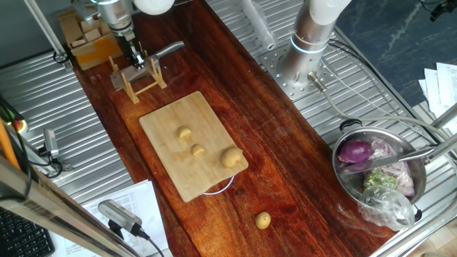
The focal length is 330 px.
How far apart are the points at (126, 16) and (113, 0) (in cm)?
6.5
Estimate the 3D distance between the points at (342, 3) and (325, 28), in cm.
9.5
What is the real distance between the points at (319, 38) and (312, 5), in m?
0.14
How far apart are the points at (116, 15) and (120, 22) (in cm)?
2.5
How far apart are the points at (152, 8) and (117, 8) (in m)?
0.15
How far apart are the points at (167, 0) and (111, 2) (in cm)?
17.9
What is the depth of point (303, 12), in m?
0.98
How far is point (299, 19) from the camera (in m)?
1.01
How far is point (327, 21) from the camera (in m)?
0.96
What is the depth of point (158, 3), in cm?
76.5
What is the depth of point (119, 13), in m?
0.88
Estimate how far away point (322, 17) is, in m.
0.94
